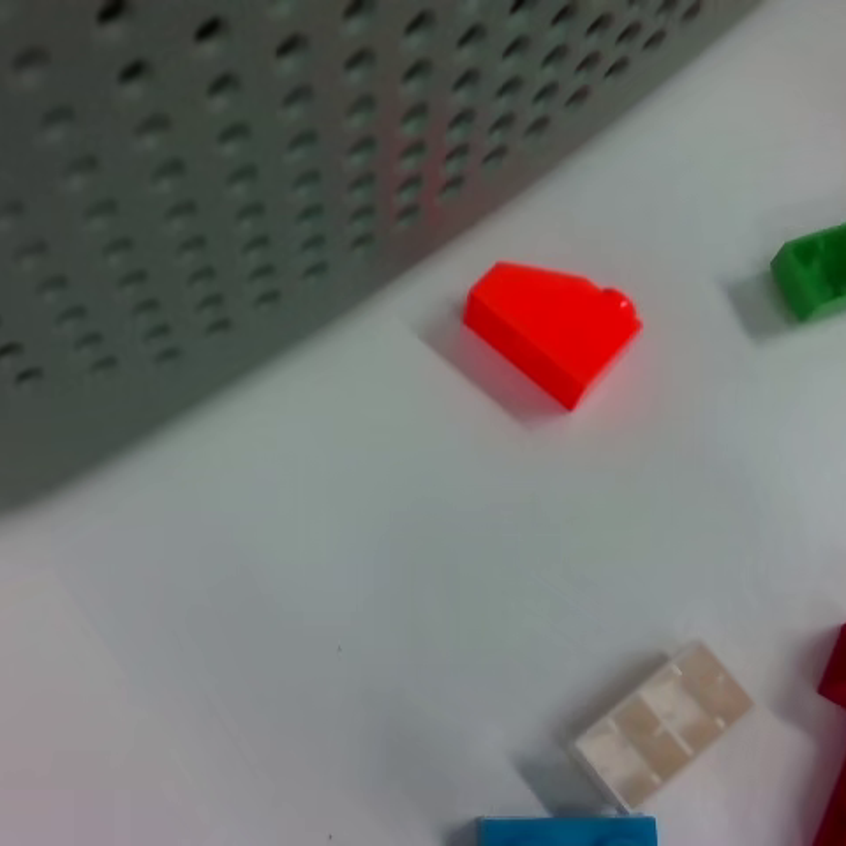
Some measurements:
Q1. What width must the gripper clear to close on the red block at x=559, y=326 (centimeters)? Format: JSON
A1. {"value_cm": 3.1}

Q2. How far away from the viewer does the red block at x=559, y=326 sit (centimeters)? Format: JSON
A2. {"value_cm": 21.9}

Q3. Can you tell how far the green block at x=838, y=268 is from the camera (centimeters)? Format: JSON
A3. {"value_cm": 23.2}

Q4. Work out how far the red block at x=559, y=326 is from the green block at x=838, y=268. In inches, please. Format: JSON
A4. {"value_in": 2.5}

